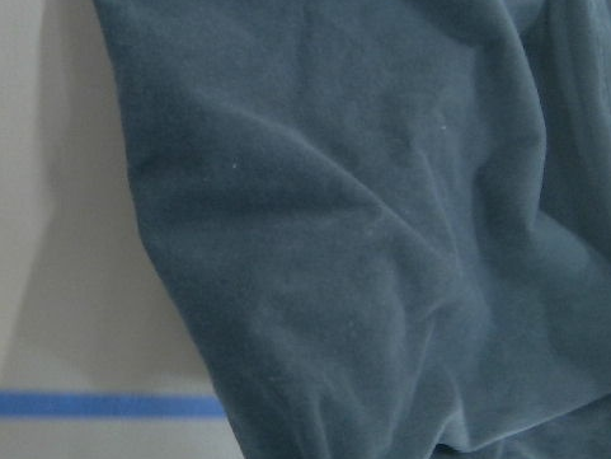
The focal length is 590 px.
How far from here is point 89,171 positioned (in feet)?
0.653

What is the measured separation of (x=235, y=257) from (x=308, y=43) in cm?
8.5

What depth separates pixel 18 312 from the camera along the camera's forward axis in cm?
19.6

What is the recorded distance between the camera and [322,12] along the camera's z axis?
0.214m

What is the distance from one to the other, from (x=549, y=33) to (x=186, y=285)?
8.65 inches

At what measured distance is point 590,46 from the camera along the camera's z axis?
28.1 centimetres

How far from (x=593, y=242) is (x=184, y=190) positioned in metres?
0.202

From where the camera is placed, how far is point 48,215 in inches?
7.70

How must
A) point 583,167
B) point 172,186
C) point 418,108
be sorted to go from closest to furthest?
point 172,186
point 418,108
point 583,167

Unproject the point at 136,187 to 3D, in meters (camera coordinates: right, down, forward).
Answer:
(-0.051, -0.013, 0.177)

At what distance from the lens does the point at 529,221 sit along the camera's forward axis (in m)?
0.265

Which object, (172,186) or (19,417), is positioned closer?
(172,186)

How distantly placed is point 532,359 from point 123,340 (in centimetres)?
17.3

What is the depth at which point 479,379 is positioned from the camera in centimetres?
24.8

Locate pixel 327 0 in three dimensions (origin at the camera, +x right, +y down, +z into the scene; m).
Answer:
(0.008, -0.084, 0.215)

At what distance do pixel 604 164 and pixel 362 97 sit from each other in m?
0.133

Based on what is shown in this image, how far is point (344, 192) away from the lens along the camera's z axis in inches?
7.60

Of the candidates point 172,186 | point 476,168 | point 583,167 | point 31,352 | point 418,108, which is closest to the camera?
point 172,186

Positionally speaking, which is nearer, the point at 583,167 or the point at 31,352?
the point at 31,352

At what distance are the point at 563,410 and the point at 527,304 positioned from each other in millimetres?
48

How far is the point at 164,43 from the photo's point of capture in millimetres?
182

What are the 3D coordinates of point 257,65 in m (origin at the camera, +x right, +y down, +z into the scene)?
(-0.016, -0.055, 0.197)

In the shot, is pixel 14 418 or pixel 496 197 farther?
pixel 496 197
